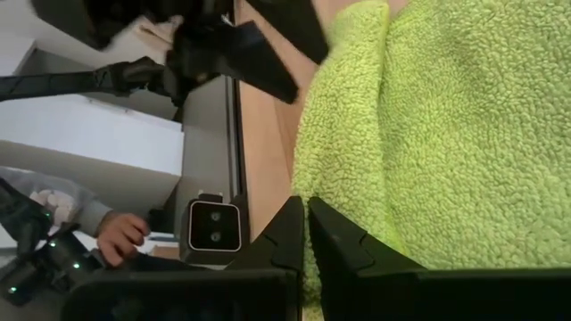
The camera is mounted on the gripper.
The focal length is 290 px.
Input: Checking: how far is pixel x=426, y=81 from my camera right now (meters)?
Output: 0.127 m
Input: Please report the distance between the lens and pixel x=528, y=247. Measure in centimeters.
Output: 8.8 cm
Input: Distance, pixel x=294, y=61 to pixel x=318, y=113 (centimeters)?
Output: 10.3 cm
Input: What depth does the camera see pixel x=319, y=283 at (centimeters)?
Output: 8.9 cm
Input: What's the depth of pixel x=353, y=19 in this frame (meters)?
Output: 0.147 m
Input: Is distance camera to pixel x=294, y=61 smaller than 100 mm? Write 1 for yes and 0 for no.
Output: 0
